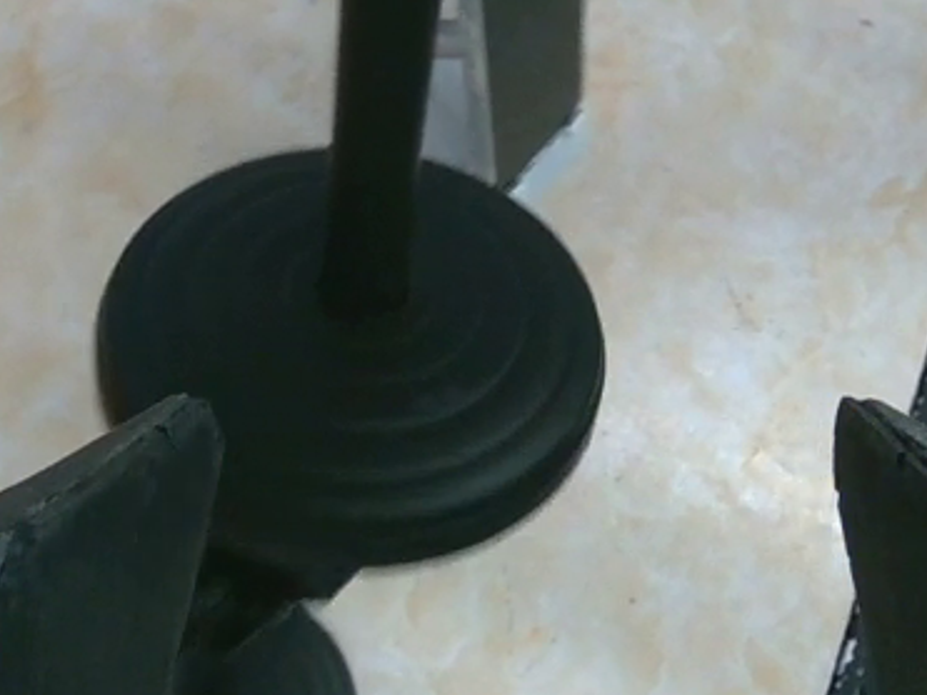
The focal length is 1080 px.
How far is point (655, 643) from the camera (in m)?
0.463
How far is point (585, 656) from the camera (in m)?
0.457
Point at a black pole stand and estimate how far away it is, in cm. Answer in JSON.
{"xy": [343, 293], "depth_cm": 22.3}
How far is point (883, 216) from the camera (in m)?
0.558
